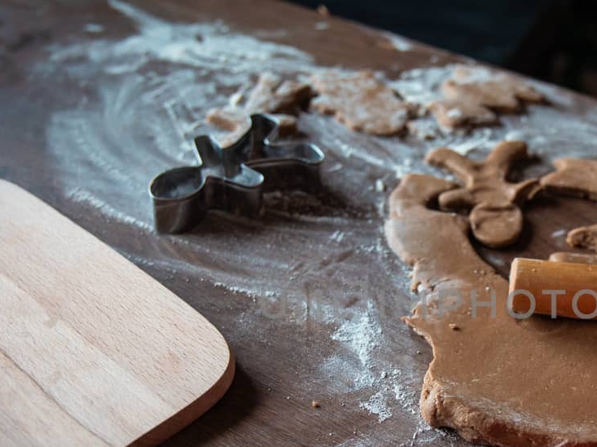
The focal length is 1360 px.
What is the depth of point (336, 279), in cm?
85.3
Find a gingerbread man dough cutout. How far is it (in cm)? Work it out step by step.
Location: (489, 191)
Opposite edges: (446, 147), (515, 239)
Size in the image = sqrt((515 - 446)^2 + (239 - 147)^2) = 115 px
Actual size: about 7.8 cm
Distance from the camera = focal length * actual size / size in the image = 1360 * 7.8 / 115 = 92.2 cm
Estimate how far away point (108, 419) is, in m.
0.725
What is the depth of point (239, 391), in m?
0.769
